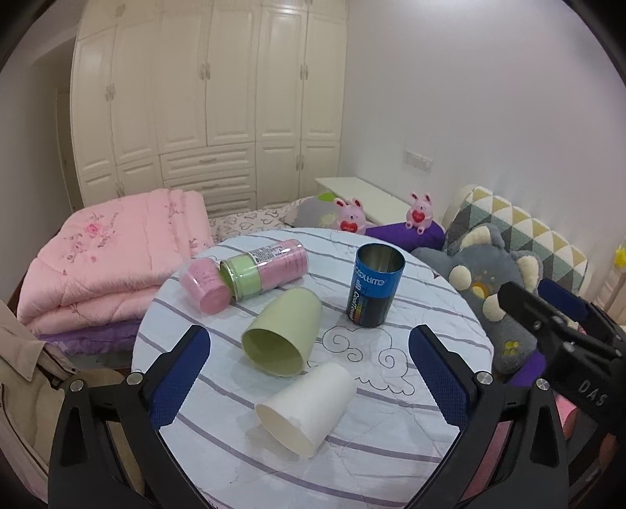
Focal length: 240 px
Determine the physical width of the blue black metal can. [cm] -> 5.9
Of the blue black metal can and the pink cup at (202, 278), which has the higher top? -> blue black metal can
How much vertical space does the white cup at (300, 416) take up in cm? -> 7.1
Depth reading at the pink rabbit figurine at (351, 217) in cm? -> 77.7
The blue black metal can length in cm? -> 12.0
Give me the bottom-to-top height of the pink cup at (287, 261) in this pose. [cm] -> 6.2
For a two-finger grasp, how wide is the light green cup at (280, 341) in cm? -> 7.2
